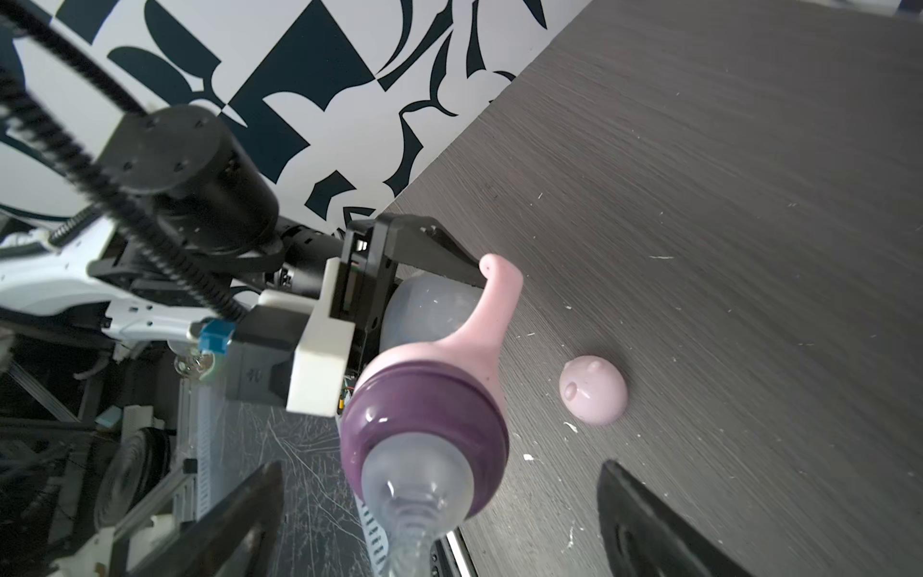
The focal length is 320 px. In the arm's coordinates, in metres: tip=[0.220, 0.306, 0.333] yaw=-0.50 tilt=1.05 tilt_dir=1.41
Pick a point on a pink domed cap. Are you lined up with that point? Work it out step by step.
Pink domed cap: pixel (594, 391)
Spot straight below the gripper: (464, 475)
Offset right in the image ≈ 0.018 m
Offset up in the image ≈ 0.070 m
Image right, in the arm's axes = (cos(yaw), sin(yaw)) = (cos(-0.50), sin(-0.50)) = (0.878, -0.479)
Image up, in the arm's axes = (-sin(yaw), cos(yaw)) = (0.479, 0.878)
Move = offset right · image right + offset up · image up = 0.018 · (0.878, -0.479) + 0.070 · (0.479, 0.878) = (0.049, 0.053) m
New position = tip + move = (0.220, 0.306) + (0.049, 0.053) = (0.269, 0.359) m
Distance to move = √(0.049² + 0.053²) = 0.072 m
Lined up (within 0.02 m)? 0.072 ≥ 0.02, so no
